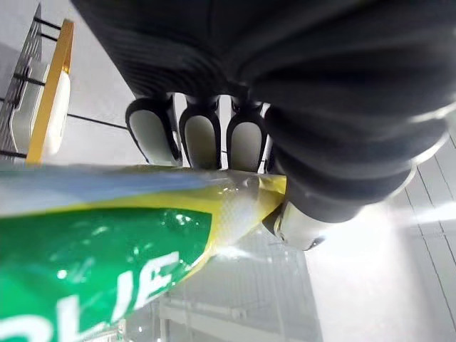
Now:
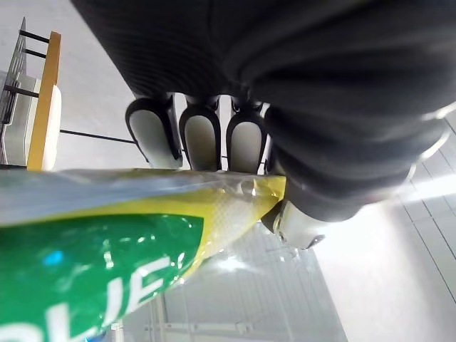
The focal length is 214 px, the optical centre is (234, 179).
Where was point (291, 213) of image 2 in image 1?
on the gripper
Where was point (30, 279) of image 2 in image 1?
moved
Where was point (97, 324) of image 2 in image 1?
on the gripper
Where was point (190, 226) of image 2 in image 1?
moved
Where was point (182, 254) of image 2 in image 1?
on the gripper
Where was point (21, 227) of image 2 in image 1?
on the gripper
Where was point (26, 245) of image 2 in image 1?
on the gripper
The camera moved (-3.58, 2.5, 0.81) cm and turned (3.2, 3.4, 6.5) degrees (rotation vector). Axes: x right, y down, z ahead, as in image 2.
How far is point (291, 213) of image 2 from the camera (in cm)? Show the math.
In image 1: it moves with the camera, so can't triangulate
Depth by eye ≈ 9.4 cm
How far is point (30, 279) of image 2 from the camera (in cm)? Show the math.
In image 1: it moved, so can't triangulate
Depth by eye ≈ 4.4 cm
